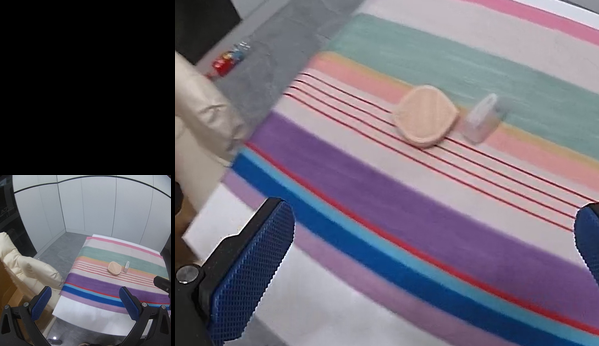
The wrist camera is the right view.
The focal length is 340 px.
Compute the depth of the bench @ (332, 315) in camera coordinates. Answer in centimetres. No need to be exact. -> I'd estimate 30 centimetres.
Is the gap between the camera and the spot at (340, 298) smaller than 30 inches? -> Yes.
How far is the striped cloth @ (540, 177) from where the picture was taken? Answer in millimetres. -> Depth: 307 millimetres.
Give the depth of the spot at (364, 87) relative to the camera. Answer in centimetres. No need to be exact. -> 39 centimetres from the camera.
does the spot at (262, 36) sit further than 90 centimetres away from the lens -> Yes.
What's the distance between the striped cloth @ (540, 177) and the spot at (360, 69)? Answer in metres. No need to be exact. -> Close to 0.25 metres.
